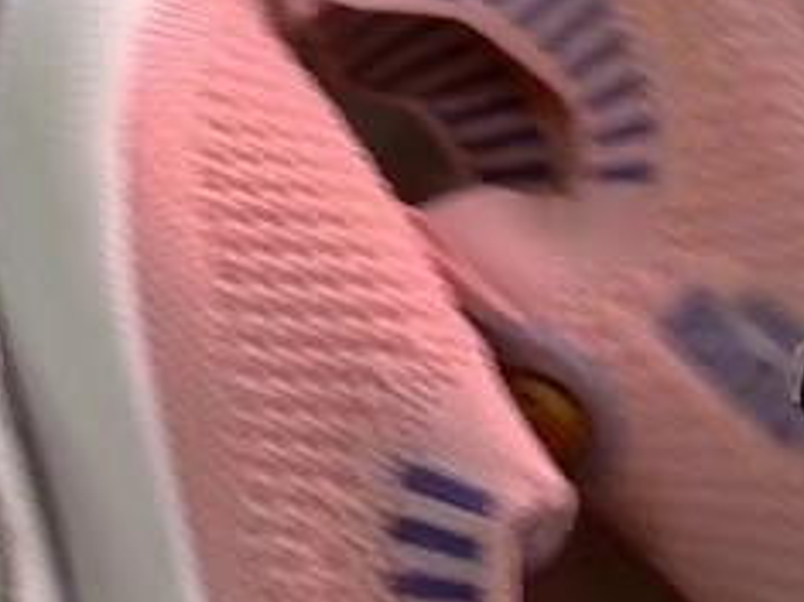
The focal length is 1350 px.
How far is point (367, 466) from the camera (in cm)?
15.1
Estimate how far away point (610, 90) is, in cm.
17.0
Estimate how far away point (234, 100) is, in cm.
17.0
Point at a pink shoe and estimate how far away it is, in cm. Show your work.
Location: (306, 497)
Edge pixels: (32, 444), (483, 344)
Span in the image = sqrt((483 - 32)^2 + (444 - 344)^2) = 462 px
Real span ≈ 5.4 cm
Distance from the camera = focal length * real span / span in the image = 1350 * 5.4 / 462 = 15.8 cm
